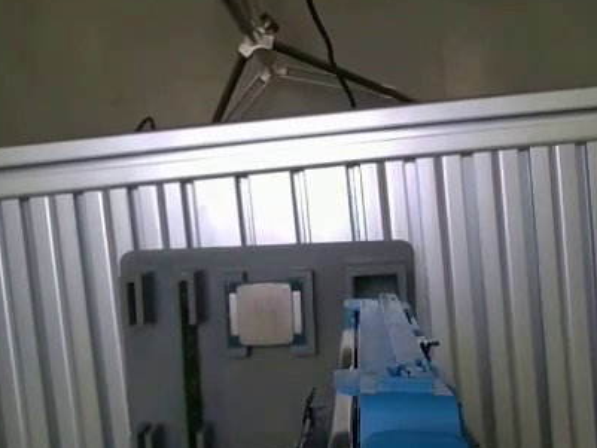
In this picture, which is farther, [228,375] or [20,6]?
[20,6]

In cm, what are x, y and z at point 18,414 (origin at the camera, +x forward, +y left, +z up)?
(43.4, 20.5, -14.0)

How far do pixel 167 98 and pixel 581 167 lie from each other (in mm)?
981

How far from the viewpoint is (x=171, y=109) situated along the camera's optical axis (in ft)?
4.034

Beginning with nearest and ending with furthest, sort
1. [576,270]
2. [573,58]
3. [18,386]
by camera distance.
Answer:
[576,270] → [18,386] → [573,58]

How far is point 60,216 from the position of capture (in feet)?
1.408

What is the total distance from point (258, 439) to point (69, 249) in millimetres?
192

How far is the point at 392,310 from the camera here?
18.1 centimetres

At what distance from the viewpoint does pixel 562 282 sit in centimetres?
39.9

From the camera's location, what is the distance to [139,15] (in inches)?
48.90

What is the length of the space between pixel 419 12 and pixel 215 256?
934 mm

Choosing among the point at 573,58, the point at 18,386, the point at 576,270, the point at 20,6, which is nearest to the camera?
the point at 576,270

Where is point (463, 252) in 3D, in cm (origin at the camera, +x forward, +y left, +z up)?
(40.3, -11.6, -2.0)

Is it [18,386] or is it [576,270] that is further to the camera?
[18,386]

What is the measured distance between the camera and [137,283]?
0.394m

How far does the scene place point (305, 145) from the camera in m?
0.412

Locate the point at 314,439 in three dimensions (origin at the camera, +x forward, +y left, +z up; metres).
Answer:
(0.113, -0.003, -0.042)

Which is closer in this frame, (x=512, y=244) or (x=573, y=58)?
(x=512, y=244)

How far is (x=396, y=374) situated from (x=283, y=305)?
27.6cm

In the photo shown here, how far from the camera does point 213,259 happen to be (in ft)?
1.356

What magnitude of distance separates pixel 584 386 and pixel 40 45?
1243 mm

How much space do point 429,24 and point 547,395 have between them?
0.937 metres

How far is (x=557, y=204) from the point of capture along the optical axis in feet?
1.306
